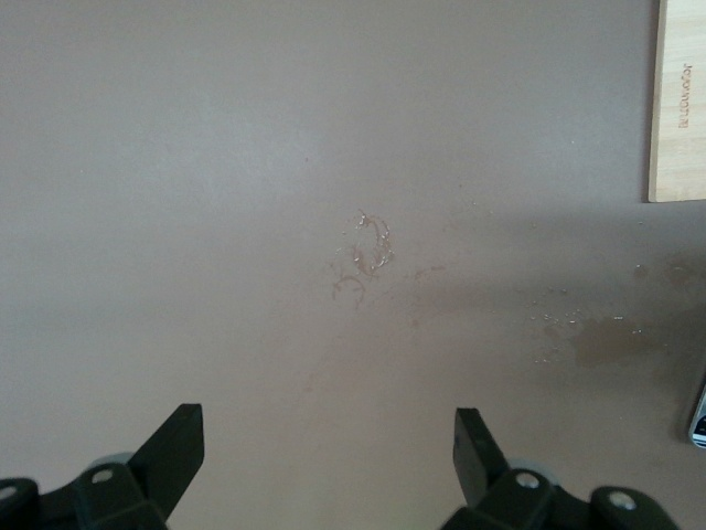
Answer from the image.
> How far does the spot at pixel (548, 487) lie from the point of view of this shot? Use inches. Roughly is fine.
The spot at pixel (548, 487) sits 4 inches from the camera.
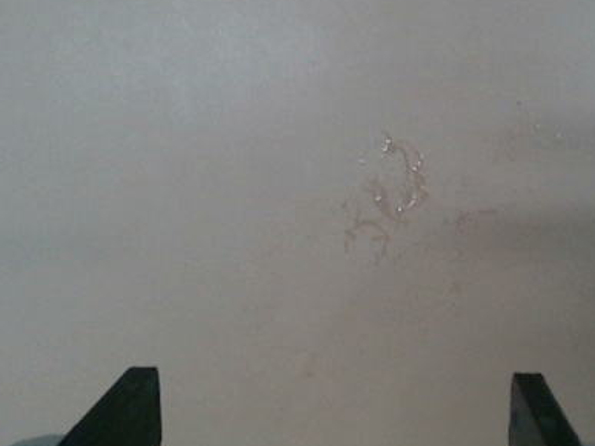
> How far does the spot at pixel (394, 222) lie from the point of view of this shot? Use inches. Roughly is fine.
The spot at pixel (394, 222) sits 23 inches from the camera.
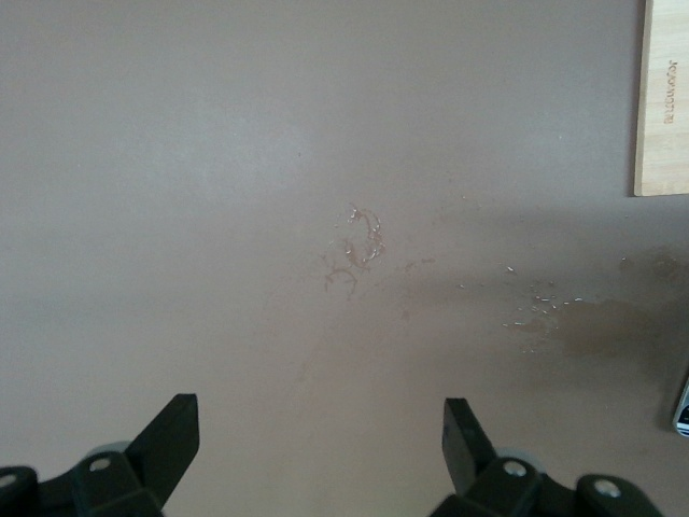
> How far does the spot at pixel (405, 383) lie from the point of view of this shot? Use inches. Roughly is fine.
The spot at pixel (405, 383) sits 23 inches from the camera.
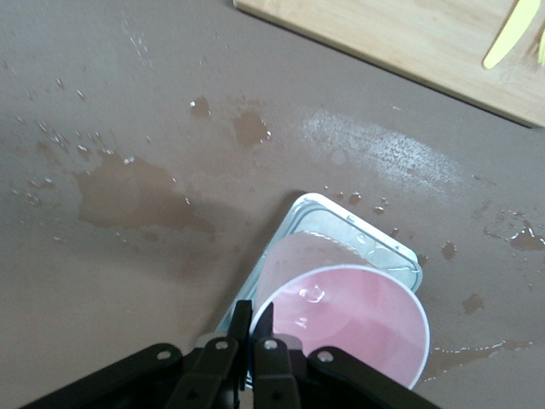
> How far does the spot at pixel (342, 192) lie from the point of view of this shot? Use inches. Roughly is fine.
The spot at pixel (342, 192) sits 13 inches from the camera.
